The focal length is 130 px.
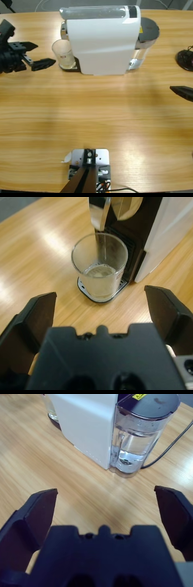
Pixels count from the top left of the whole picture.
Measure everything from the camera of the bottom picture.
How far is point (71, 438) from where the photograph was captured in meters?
0.351

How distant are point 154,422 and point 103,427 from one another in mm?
87

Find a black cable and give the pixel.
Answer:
(175, 441)

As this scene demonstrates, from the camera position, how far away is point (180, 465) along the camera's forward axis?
33.7cm

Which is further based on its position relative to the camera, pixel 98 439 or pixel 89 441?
pixel 89 441

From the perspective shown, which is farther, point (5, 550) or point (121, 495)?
point (121, 495)

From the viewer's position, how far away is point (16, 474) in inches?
13.19

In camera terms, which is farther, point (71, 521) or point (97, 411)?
point (71, 521)

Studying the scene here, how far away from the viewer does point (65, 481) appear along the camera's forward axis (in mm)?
323

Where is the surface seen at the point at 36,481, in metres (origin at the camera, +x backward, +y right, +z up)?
(-0.324, -0.149, 0.021)

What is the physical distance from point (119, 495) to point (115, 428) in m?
0.149

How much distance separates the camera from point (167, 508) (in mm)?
99

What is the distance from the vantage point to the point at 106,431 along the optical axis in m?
0.229

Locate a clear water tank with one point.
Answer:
[142, 436]

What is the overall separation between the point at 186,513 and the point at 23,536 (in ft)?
0.351

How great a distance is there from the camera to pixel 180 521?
82 mm

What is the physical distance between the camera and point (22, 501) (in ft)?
0.992

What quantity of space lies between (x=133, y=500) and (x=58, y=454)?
23.8 centimetres

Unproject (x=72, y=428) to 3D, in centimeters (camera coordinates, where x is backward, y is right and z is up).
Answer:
(-31.0, -5.8, 14.9)
